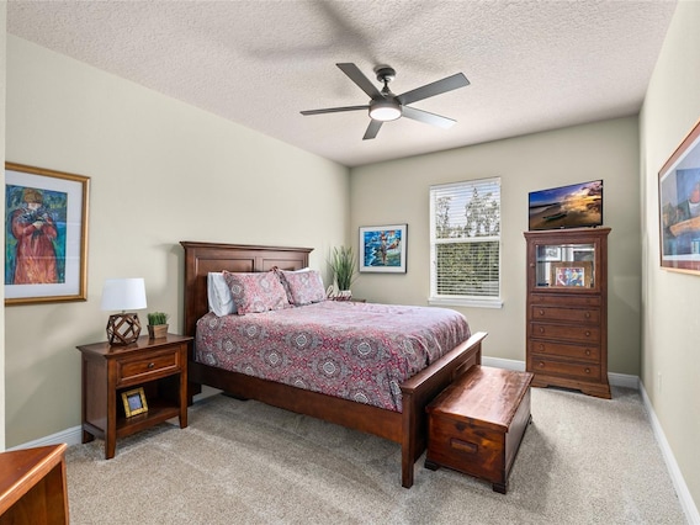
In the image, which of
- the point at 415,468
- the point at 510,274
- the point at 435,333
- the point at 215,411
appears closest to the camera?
the point at 415,468

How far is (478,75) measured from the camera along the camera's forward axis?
9.79 feet

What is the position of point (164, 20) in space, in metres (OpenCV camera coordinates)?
(-1.17, -1.53, 2.40)

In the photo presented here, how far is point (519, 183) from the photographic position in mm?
4421

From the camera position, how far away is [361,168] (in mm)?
5782

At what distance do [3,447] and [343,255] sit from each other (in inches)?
177

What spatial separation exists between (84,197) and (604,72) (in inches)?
164

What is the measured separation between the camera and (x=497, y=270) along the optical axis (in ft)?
15.2

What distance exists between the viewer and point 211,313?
3501mm

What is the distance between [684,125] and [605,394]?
2.57m

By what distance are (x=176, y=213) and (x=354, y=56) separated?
2117mm

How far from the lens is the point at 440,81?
95.6 inches

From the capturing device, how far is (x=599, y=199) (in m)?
3.78

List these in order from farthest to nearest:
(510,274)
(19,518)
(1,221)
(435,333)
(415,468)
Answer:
1. (510,274)
2. (435,333)
3. (415,468)
4. (1,221)
5. (19,518)

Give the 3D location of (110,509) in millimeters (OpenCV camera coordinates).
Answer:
(-1274, 1318, 2033)

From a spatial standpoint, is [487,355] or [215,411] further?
[487,355]

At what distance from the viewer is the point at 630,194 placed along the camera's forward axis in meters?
3.79

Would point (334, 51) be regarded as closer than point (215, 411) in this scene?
Yes

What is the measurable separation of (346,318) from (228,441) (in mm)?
1260

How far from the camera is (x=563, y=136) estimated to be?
4138mm

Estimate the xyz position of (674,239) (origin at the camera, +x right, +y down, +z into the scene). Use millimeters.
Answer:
(1853, -130, 2062)

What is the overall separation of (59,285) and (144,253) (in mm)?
663

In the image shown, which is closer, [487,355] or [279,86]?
[279,86]
